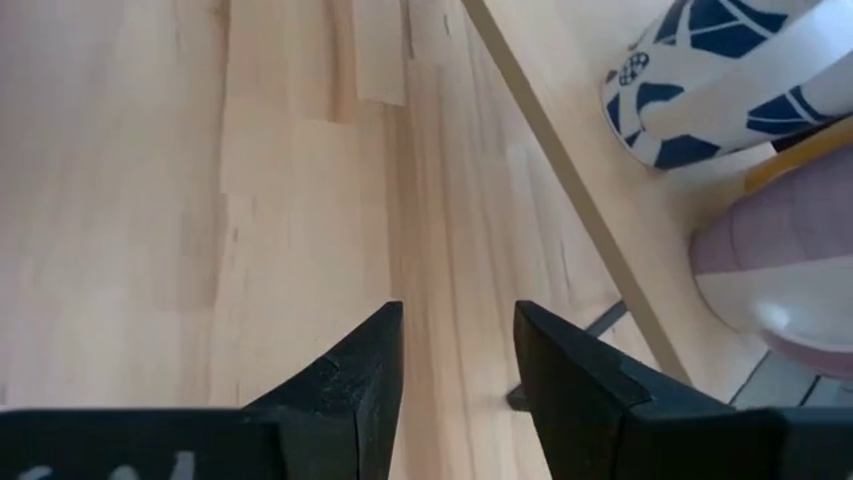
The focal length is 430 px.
Calculate the gripper-frame translation, excluding approach, that aligns the gripper with the handle at column 813, row 44.
=> 111 mm right and 67 mm up.
Calculate the gripper-frame translation, excluding approach, that aligns the gripper with the mug at column 729, row 79.
=> 108 mm right and 57 mm up.
What is the forward (approach-axis) distance from the jaw tips to the mug at column 729, row 79?
=> Approximately 82 mm.
How far does the hand need to go straight ahead to be even with the handle at column 813, row 44?
=> Approximately 51 mm.
